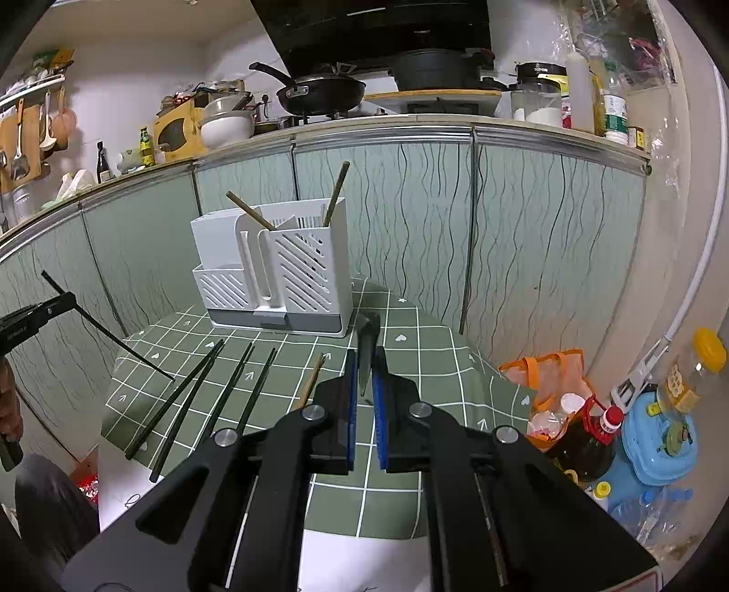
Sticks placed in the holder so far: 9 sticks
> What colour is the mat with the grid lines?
The mat is green with white lines.
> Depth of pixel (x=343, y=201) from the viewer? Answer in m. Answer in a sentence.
I'd say 0.375 meters.
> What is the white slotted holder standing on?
The green gridded mat
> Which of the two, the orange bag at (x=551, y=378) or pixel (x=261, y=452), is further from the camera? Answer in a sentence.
The orange bag at (x=551, y=378) is deeper.
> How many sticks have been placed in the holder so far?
9 sticks
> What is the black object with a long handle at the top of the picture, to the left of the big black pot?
It is a frying pan.
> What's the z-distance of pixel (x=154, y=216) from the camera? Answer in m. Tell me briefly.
Estimated at 0.703 meters.
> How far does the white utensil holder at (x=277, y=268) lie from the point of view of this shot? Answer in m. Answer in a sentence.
It's about 0.358 meters away.
